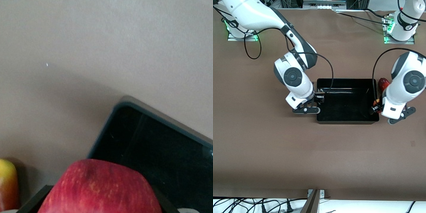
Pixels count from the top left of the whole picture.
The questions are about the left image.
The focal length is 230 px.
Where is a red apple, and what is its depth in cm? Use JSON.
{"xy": [96, 194], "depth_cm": 9.5}
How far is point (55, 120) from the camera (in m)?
0.314
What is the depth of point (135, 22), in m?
0.284
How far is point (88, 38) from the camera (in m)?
0.290
